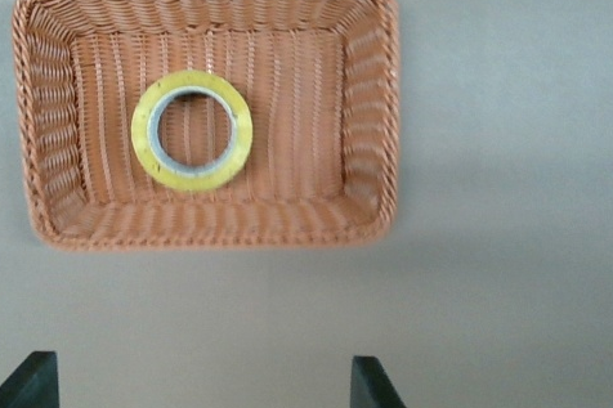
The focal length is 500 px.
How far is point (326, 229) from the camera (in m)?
0.49
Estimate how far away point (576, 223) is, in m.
0.54
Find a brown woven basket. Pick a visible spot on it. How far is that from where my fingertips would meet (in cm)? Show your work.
Where the fingertips would meet: at (205, 383), depth ≈ 16.4 cm
Brown woven basket: at (305, 46), depth ≈ 50.7 cm
Ahead = object depth - fingertip depth = 50.7 - 16.4 = 34.3 cm
Right of the fingertips ≈ 8.0 cm
Down from the fingertips ≈ -21.3 cm
Total distance = √(ahead² + right² + down²) = √(34.3² + 8.0² + (-21.3)²) = 41.2 cm
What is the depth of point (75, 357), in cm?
55.0
